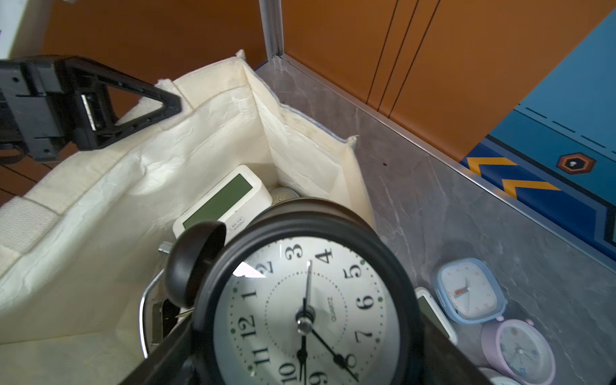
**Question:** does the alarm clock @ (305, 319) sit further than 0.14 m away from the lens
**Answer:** nope

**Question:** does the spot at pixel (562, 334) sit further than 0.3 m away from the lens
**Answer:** yep

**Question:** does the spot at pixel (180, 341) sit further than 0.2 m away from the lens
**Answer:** nope

